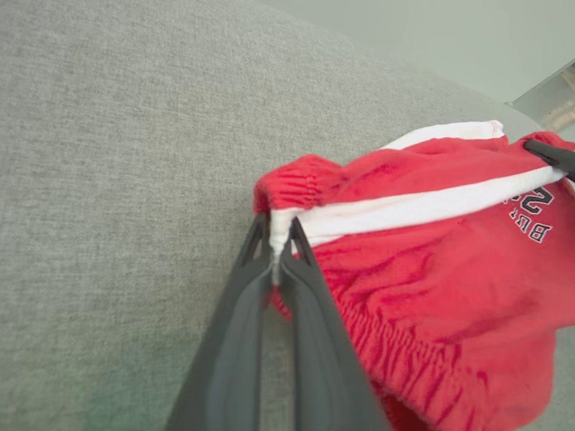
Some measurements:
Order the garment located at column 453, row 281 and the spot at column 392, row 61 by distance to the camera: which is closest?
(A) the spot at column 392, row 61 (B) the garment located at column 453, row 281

B

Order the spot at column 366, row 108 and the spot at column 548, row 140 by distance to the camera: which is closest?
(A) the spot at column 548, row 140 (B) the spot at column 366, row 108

B

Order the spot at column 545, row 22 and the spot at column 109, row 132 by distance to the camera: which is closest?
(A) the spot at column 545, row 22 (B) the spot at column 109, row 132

B

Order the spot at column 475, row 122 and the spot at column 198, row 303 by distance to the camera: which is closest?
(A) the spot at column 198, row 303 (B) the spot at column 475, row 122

A

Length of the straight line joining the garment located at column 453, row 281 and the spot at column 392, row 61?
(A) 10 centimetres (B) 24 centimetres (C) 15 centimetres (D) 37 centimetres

B

